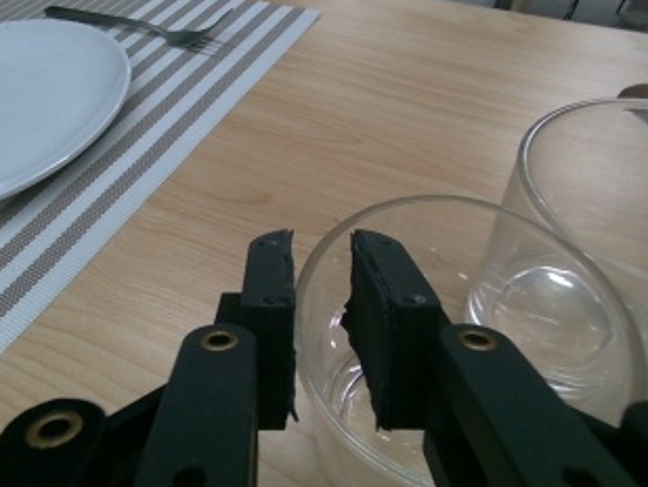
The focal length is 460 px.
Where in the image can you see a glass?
[546, 322]

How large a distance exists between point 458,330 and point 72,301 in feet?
0.610

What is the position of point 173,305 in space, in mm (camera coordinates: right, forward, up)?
(-68, 200, -28)

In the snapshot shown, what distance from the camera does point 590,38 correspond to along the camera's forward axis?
33.0 centimetres

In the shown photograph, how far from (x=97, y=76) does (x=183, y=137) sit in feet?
0.288

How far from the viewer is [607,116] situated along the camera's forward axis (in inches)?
5.78

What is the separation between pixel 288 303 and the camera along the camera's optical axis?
7.7 centimetres

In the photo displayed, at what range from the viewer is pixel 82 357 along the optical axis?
18.4 cm

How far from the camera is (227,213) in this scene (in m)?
0.233

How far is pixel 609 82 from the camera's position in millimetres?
299

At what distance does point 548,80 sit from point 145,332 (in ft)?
0.928

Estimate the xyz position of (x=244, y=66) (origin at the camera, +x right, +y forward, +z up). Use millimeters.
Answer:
(-56, 315, 125)

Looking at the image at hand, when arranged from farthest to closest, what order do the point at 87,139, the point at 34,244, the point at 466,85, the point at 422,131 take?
the point at 466,85 > the point at 422,131 > the point at 87,139 > the point at 34,244

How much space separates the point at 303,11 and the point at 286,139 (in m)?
0.157

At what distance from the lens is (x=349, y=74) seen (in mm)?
308

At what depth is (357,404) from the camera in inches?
6.79

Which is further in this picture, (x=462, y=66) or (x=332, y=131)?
(x=462, y=66)

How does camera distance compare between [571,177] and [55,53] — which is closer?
[571,177]

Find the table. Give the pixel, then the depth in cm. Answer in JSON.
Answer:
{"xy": [386, 106], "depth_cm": 28.6}
